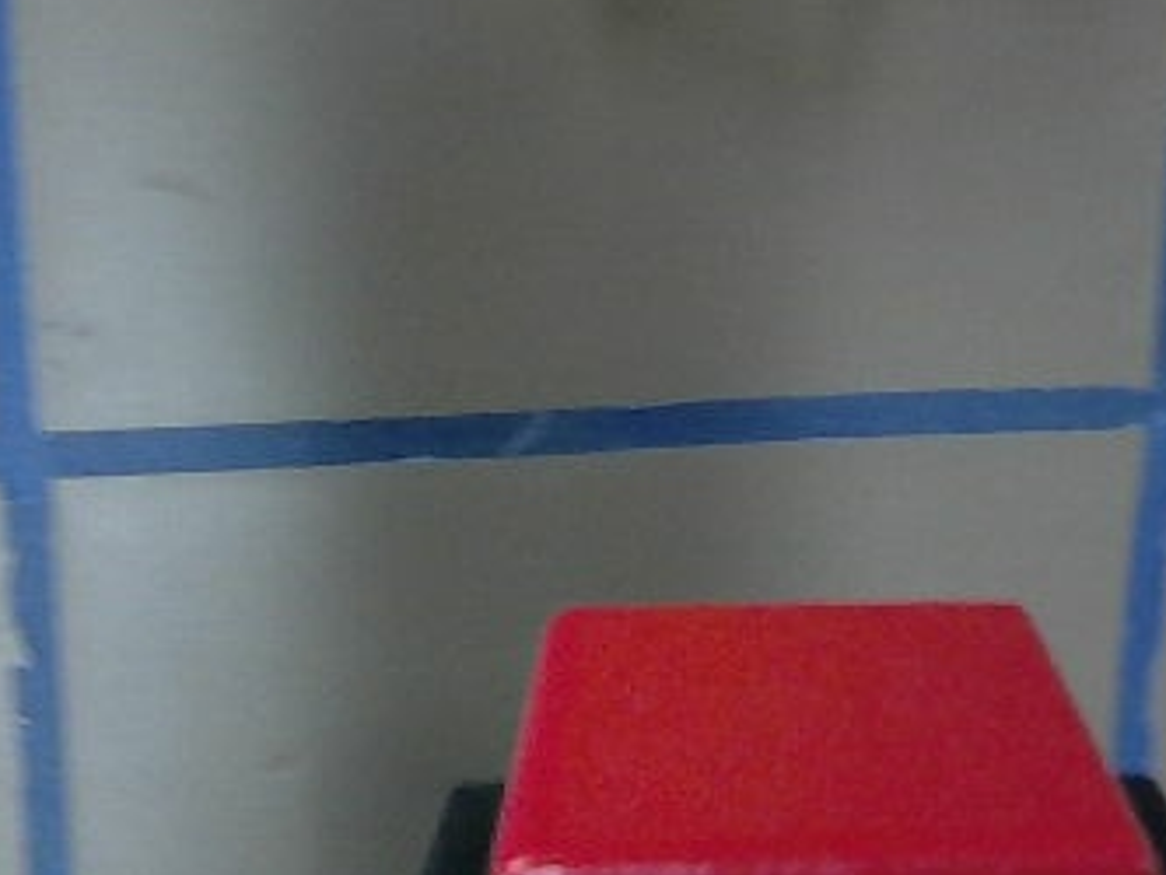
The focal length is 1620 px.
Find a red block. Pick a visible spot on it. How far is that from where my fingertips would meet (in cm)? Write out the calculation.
Where the fingertips would meet: at (793, 868), depth ≈ 16.0 cm
Red block: at (824, 866), depth ≈ 11.8 cm
Ahead = object depth − fingertip depth = 11.8 − 16.0 = -4.2 cm
Right of the fingertips ≈ -0.1 cm
Down from the fingertips ≈ -1.5 cm
Total distance = √(ahead² + right² + down²) = √((-4.2)² + (-0.1)² + (-1.5)²) = 4.5 cm
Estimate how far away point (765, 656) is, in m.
0.147
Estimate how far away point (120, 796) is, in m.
0.347
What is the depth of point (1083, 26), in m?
0.331
